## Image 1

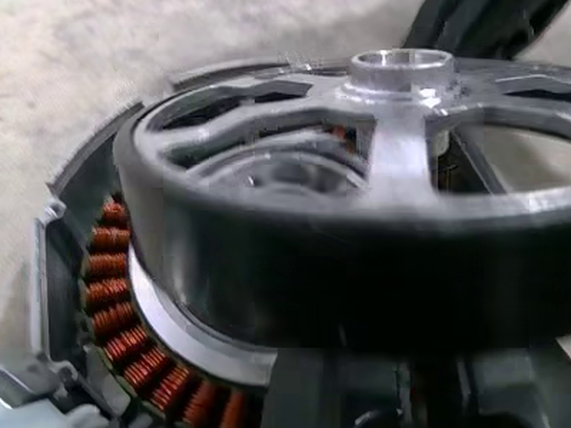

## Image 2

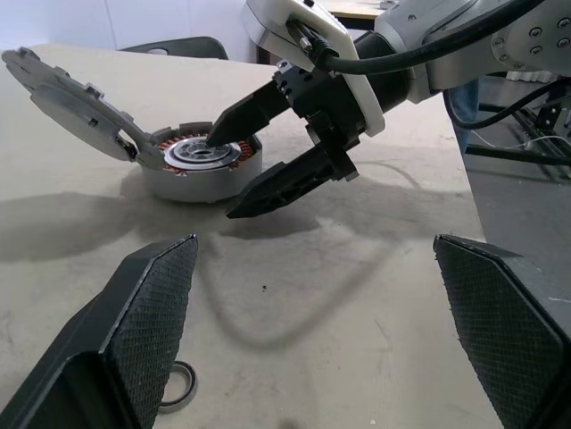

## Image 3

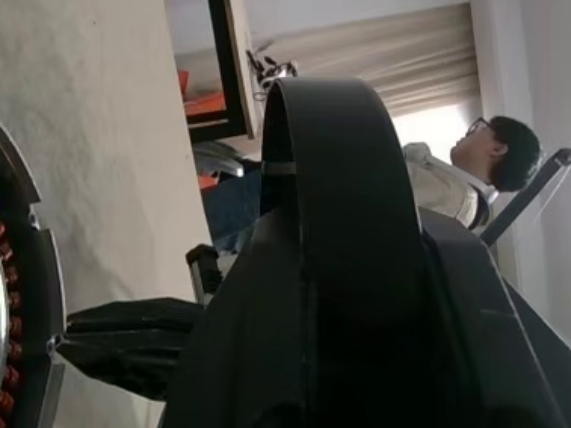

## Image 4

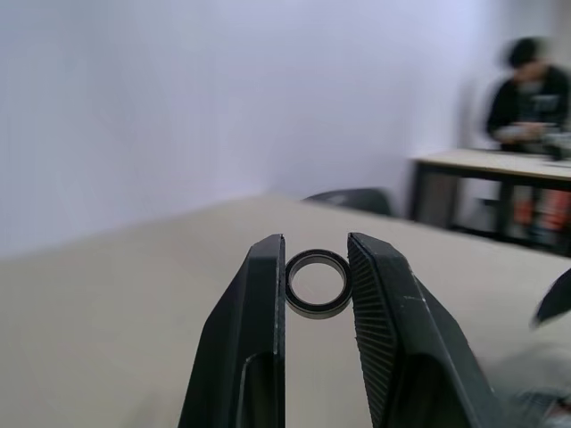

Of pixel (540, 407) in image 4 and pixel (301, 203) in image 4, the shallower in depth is pixel (540, 407) in image 4.
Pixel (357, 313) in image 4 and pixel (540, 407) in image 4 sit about 9.6 in from each other.
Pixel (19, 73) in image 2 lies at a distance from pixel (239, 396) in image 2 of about 7.3 in.
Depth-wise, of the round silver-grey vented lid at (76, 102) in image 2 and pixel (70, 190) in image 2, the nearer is the round silver-grey vented lid at (76, 102) in image 2.
